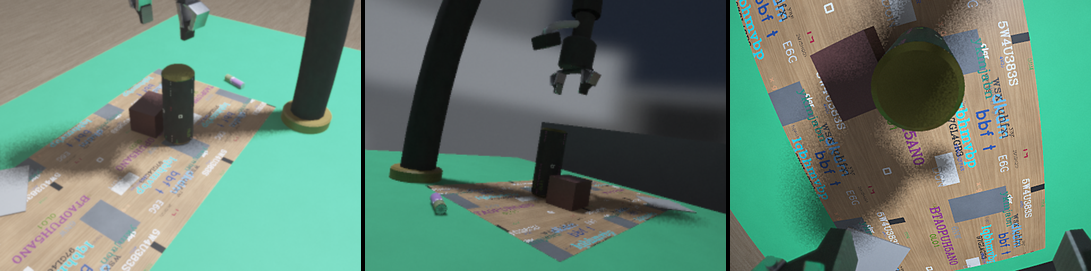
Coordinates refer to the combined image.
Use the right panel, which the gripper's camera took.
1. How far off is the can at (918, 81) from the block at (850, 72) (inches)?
Straight line: 4.1 inches.
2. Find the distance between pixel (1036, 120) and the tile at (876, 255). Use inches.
About 11.7 inches, straight-line.
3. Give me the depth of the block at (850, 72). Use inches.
The depth is 9.3 inches.
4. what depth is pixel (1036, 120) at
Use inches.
Approximately 11.7 inches.
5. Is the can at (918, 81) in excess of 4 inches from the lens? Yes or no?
Yes
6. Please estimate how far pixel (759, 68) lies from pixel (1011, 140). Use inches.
That's roughly 11.9 inches.
